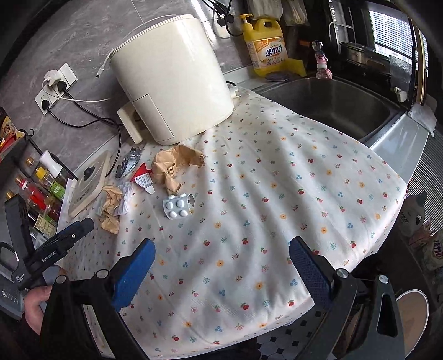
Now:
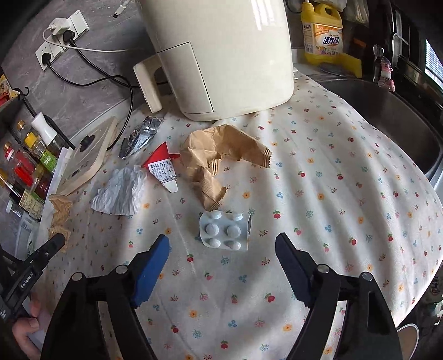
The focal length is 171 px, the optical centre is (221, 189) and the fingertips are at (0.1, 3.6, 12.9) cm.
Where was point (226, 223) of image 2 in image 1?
[176, 199]
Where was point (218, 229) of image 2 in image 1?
[172, 204]
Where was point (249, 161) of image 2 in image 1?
[196, 165]
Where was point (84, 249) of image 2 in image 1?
[94, 245]
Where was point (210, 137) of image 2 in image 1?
[170, 154]
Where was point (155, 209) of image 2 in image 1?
[141, 206]
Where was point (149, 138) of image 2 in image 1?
[136, 163]
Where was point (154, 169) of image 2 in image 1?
[138, 180]
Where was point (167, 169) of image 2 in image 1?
[146, 179]
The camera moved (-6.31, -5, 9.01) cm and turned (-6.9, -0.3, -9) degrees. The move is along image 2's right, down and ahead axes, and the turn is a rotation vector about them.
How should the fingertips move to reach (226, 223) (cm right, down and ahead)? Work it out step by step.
Match in image 1: (176, 199)
Lens distortion: small
Without the rotation = (176, 199) rotated by (6.9, 0.3, 9) degrees = (177, 171)
Parallax in y = 171 - 223 = -52 px
Pixels from centre = 171 - 189 = -18 px
Depth = (focal length * move down - pixels from centre * move ahead) / parallax = (171 * (-5) - (-18) * 9.01) / (-52) = (-855 - (-162.18)) / (-52) = -692.82 / (-52) = 13.3 cm
Right of the camera = (x - centre x) * depth / focal length = (226 - 221) * 13.3 / 171 = 0.4 cm
Down from the camera = (y - centre y) * depth / focal length = (223 - 189) * 13.3 / 171 = 2.6 cm
Offset = (right, down, depth) - fingertips = (0.4, 2.6, 13.3) - (0.1, 3.6, 12.9) = (0.3, -1.0, 0.4) cm
Between the fingers? maybe
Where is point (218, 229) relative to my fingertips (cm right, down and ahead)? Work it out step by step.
Match in image 1: (172, 204)
Lens distortion: small
Without the rotation = (172, 204) rotated by (6.9, 0.3, 9) degrees = (173, 176)
Parallax in y = 176 - 229 = -53 px
Pixels from centre = 176 - 189 = -13 px
Depth = (focal length * move down - pixels from centre * move ahead) / parallax = (171 * (-5) - (-13) * 9.01) / (-53) = (-855 - (-117.13)) / (-53) = -737.87 / (-53) = 13.9 cm
Right of the camera = (x - centre x) * depth / focal length = (218 - 221) * 13.9 / 171 = -0.2 cm
Down from the camera = (y - centre y) * depth / focal length = (229 - 189) * 13.9 / 171 = 3.3 cm
Offset = (right, down, depth) - fingertips = (-0.2, 3.3, 13.9) - (0.1, 3.6, 12.9) = (-0.3, -0.3, 1.0) cm
Between the fingers? maybe
